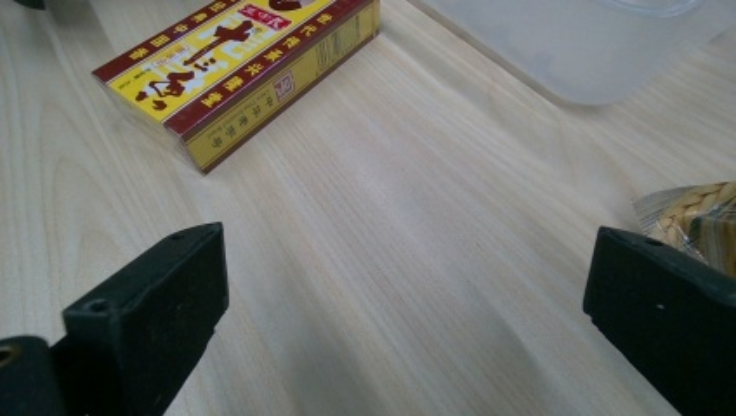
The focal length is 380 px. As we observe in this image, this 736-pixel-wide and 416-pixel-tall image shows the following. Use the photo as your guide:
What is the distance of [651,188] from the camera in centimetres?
14.8

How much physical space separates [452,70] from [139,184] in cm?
15.0

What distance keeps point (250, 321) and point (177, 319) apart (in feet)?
0.188

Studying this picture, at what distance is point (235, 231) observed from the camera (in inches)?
5.49

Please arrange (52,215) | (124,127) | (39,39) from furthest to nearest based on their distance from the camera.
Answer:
(39,39), (124,127), (52,215)

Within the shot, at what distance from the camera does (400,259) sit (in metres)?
0.133

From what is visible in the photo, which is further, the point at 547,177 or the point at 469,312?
the point at 547,177

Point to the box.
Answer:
(236,71)

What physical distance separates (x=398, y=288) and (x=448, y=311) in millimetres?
18

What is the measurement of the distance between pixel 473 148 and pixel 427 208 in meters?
0.037

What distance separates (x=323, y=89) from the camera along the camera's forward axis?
0.591 feet

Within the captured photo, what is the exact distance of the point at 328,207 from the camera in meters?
0.144

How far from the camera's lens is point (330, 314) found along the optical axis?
0.402 ft

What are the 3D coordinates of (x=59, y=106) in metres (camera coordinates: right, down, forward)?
(-0.146, -0.048, 0.177)

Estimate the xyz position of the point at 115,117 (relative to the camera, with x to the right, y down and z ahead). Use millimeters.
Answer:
(-116, -42, 173)

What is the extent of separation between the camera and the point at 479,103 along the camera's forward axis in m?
0.173

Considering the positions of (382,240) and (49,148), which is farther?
(49,148)

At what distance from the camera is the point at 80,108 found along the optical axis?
0.578 ft
